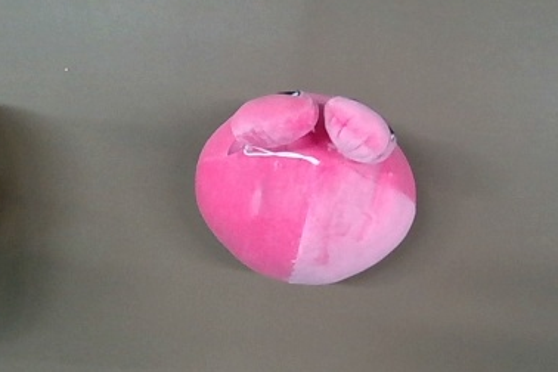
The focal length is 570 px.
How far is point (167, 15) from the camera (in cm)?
53.6
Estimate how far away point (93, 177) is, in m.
0.569
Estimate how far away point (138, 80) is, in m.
0.549
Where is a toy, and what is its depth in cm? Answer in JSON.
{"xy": [304, 182], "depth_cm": 42.4}
